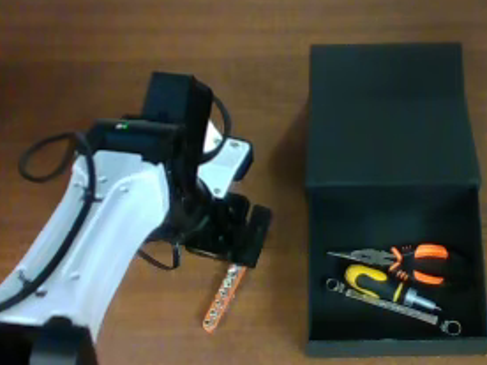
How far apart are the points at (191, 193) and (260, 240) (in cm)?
14.5
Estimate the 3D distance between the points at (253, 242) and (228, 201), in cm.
4.7
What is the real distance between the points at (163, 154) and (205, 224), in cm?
16.7
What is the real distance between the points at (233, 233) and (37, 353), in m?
0.347
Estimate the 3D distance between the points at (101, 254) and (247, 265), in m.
0.276
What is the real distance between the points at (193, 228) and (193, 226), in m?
0.004
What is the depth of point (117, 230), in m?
0.547
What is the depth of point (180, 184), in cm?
64.4
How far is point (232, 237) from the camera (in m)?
0.781
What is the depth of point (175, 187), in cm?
64.6
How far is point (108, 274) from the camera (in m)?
0.535
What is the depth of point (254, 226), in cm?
80.3
